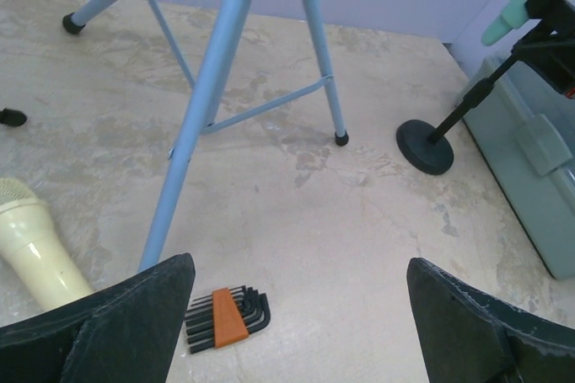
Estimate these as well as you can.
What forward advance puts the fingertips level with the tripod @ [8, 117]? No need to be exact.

Approximately 20 centimeters.

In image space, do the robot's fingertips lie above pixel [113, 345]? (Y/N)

Y.

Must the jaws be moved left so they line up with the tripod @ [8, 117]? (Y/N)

Y

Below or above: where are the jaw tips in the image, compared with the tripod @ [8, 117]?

Below.

